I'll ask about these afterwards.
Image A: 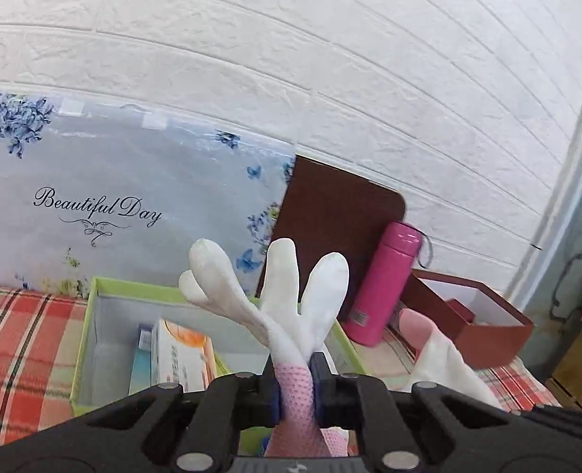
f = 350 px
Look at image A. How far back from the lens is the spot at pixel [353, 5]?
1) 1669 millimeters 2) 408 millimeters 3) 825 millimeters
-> 2
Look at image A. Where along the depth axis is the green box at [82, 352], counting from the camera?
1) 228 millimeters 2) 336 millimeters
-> 1
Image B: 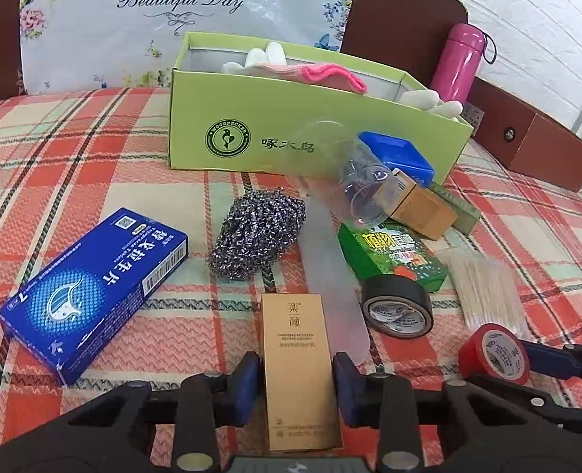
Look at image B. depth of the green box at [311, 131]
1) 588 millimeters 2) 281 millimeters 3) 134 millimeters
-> 2
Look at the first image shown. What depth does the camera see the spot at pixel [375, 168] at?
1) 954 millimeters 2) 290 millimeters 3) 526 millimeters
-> 3
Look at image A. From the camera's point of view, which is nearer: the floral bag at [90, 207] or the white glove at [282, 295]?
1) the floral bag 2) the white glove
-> 2
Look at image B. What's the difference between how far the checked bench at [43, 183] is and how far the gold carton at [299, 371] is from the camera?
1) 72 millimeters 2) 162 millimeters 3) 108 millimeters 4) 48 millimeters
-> 3
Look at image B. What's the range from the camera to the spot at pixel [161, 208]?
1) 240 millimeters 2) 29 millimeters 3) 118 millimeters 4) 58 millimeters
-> 1
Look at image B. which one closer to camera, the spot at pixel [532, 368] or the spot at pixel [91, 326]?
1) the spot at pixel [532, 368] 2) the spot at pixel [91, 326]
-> 2
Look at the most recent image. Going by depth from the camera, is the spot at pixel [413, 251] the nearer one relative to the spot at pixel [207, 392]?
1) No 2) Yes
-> 1
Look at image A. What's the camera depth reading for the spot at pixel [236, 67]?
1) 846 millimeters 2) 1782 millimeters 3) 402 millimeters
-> 3
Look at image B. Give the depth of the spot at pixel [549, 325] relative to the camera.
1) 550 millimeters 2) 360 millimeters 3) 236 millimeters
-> 3
